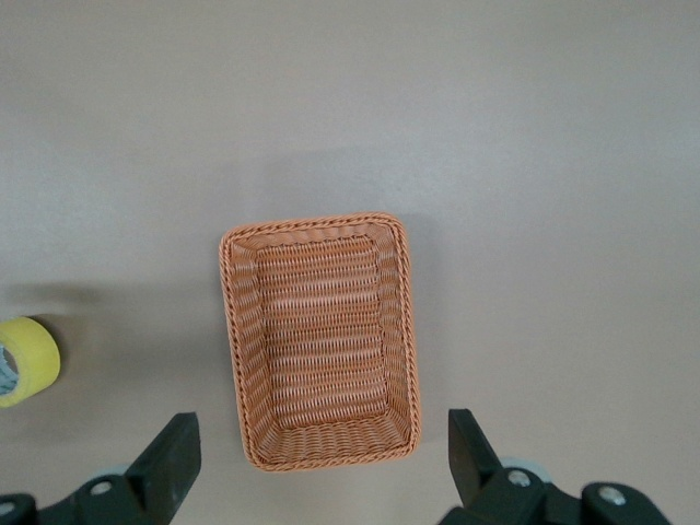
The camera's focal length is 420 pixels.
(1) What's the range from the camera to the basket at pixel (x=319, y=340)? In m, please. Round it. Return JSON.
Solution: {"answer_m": 0.62}
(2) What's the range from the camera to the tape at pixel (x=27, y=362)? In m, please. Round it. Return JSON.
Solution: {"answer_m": 0.55}
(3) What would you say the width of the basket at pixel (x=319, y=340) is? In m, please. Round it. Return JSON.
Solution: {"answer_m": 0.24}
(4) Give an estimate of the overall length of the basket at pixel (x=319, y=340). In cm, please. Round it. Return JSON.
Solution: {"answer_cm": 34}
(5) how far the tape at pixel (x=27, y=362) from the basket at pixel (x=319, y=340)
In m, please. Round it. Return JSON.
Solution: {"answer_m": 0.38}
